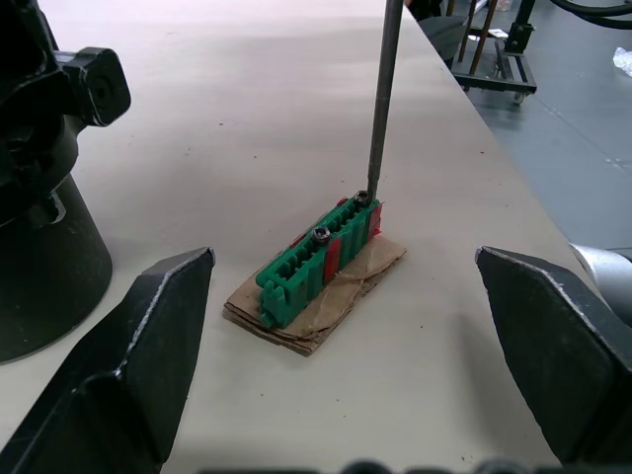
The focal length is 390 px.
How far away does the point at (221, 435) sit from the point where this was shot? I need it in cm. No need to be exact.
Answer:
About 8cm from the camera.
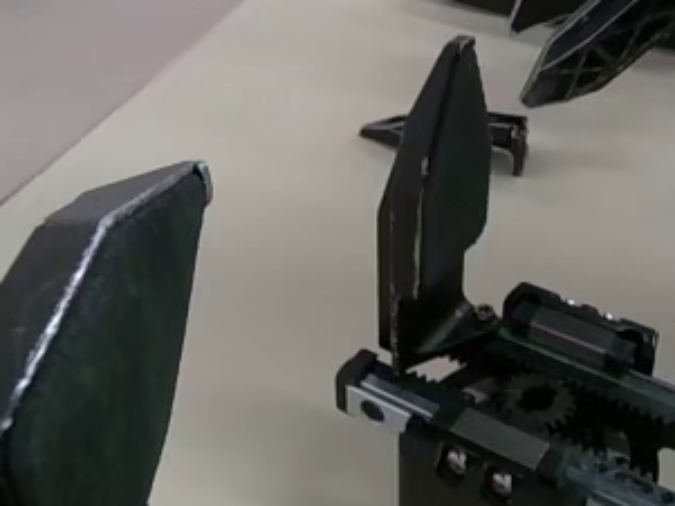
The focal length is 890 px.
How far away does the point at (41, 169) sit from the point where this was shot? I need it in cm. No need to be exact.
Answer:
About 39cm from the camera.
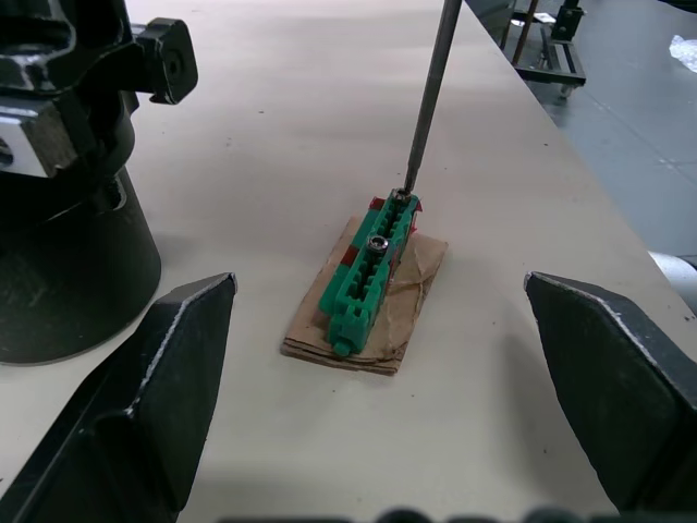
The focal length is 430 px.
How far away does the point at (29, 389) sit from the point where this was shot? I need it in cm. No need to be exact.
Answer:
About 9cm from the camera.
